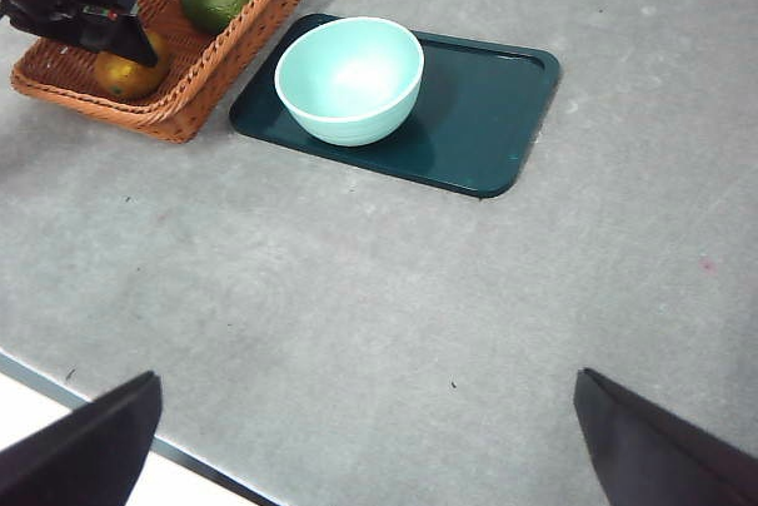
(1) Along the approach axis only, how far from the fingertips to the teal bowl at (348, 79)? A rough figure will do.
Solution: Estimated 0.42 m.
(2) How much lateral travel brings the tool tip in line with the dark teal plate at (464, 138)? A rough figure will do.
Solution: Close to 0.08 m right.
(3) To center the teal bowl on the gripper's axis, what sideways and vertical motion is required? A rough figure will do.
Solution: About 0.02 m left and 0.03 m up.
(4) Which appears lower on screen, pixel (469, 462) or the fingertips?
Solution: Pixel (469, 462) is lower in the photo.
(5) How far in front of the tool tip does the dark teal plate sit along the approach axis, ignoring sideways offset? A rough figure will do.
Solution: Still 0.36 m.
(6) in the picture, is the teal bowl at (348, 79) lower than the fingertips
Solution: No.
